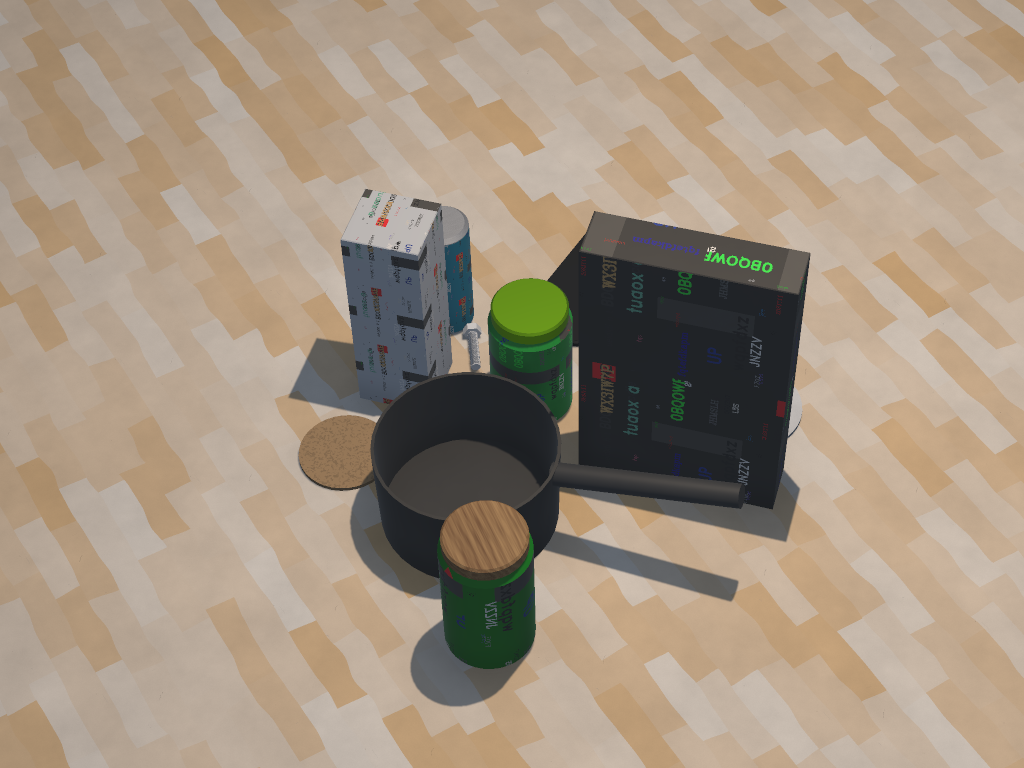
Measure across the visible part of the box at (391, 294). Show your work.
Actual size ≈ 9.5 cm
Endpoints: (348, 298), (446, 291)
Apparent size = √((446 - 348)² + (298 - 291)²) = 98 px
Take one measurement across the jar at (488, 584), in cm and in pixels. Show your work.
Actual size ≈ 7.9 cm
Endpoints: (440, 586), (534, 583)
Apparent size = √((534 - 440)² + (586 - 583)²) = 94 px
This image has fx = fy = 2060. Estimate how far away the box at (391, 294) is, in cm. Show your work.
Depth = focal length × actual size / apparent size = 2060 × 9.5 / 98 = 199.7 cm
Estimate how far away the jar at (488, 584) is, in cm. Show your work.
Depth = focal length × actual size / apparent size = 2060 × 7.9 / 94 = 173.1 cm
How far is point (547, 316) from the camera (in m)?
1.88
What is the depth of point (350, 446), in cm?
195.1
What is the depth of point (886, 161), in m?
2.19
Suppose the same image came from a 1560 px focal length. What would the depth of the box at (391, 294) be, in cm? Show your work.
Depth = focal length × actual size / apparent size = 1560 × 9.5 / 98 = 151.2 cm
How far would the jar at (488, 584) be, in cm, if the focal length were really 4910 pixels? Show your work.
Depth = focal length × actual size / apparent size = 4910 × 7.9 / 94 = 412.6 cm
